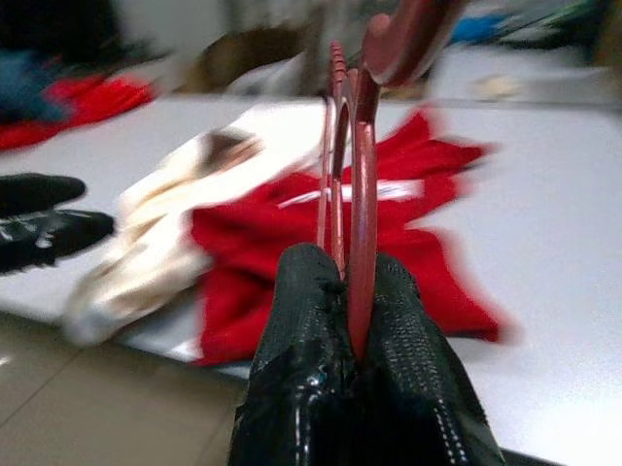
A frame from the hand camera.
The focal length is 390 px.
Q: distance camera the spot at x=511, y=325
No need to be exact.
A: About 28 cm.
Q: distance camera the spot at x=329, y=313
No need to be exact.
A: About 6 cm.
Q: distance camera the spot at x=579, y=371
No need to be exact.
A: About 25 cm.
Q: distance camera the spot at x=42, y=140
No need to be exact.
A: About 78 cm.
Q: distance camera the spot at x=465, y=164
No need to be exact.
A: About 51 cm.
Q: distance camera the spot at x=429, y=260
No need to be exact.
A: About 32 cm.
